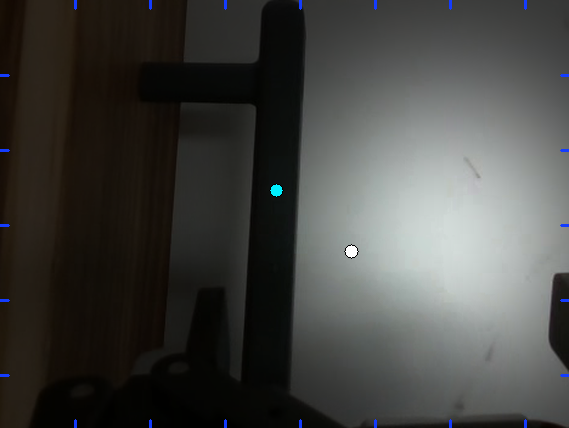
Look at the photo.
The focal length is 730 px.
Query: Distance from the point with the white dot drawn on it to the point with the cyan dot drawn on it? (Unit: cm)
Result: about 6.8 centimetres
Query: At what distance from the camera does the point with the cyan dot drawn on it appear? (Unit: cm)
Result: about 22.4 centimetres
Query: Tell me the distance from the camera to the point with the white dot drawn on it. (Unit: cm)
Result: about 28.2 centimetres
